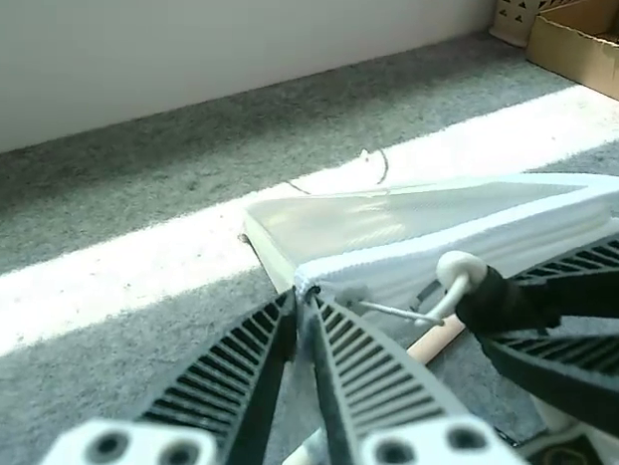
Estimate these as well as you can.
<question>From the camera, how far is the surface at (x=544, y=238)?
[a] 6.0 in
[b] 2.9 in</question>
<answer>[a] 6.0 in</answer>
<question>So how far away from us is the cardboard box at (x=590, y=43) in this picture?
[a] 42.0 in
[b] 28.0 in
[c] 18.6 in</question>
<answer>[c] 18.6 in</answer>
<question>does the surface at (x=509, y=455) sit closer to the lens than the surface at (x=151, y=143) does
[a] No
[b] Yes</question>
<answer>[b] Yes</answer>
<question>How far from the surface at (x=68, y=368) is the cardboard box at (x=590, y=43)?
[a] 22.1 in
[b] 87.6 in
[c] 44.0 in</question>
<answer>[a] 22.1 in</answer>
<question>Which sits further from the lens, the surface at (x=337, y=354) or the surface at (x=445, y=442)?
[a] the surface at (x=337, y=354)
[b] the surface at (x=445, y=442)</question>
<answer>[a] the surface at (x=337, y=354)</answer>
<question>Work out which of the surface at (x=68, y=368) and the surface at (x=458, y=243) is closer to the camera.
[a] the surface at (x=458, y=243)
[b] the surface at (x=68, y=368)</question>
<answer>[a] the surface at (x=458, y=243)</answer>
